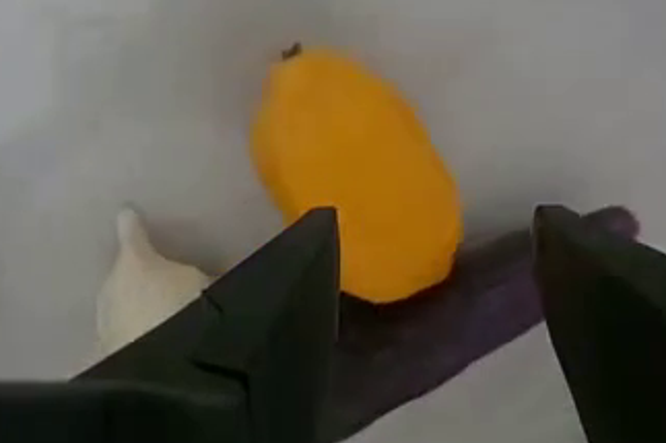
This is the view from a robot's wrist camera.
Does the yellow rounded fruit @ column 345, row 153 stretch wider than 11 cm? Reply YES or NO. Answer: NO
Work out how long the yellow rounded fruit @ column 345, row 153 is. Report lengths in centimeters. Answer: Best guess, 7.6 cm.
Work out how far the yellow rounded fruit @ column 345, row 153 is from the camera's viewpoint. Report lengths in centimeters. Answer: 17.1 cm or so.
